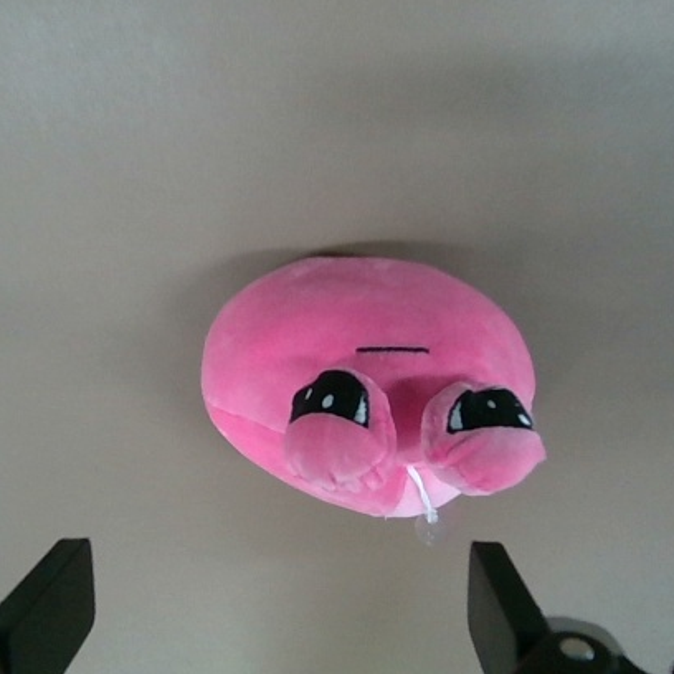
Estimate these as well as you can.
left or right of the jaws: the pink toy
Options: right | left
right

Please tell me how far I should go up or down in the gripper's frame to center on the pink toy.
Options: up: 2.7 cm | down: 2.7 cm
up: 2.7 cm

